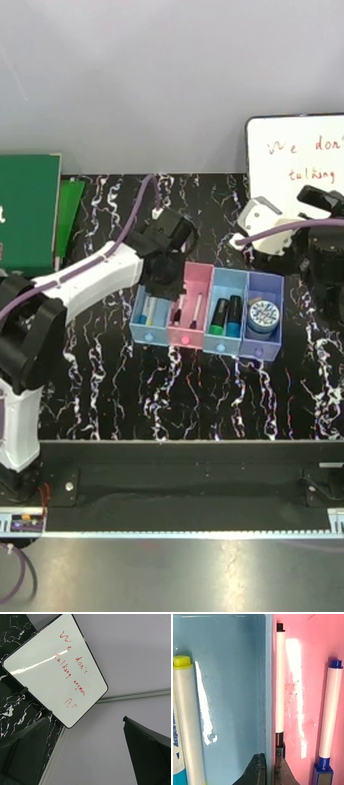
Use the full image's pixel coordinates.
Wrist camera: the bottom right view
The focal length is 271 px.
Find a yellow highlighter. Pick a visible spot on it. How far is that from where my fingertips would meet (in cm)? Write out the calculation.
Where the fingertips would meet: at (272, 761), depth ~ 14.9 cm
Yellow highlighter: at (189, 731), depth ~ 17.8 cm
Ahead = object depth - fingertip depth = 17.8 - 14.9 = 2.9 cm
Right of the fingertips ~ -5.5 cm
Down from the fingertips ~ -1.6 cm
Total distance = sqrt(ahead**2 + right**2 + down**2) = sqrt(2.9**2 + (-5.5)**2 + (-1.6)**2) = 6.4 cm
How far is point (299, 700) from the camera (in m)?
0.186
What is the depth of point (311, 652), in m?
0.175
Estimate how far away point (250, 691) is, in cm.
18.2
